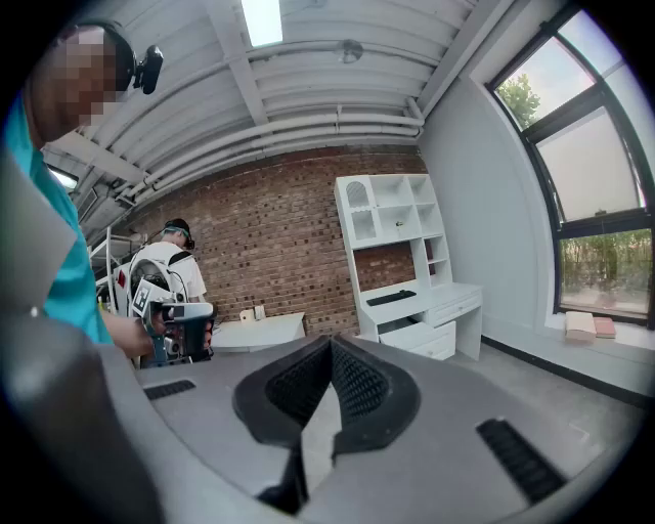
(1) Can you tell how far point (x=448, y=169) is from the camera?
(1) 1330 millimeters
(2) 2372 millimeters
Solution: 1
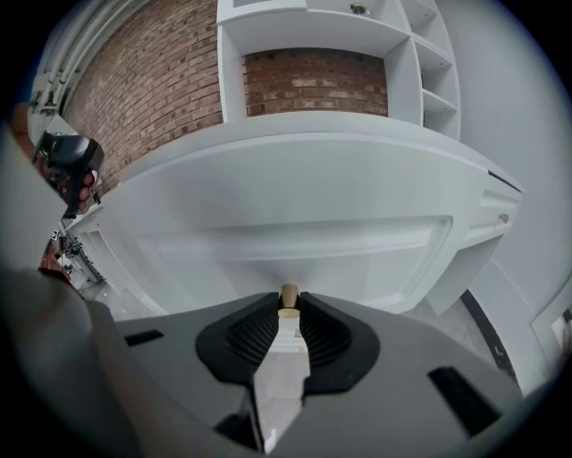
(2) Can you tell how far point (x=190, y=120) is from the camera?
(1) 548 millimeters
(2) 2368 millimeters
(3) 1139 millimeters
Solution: 1
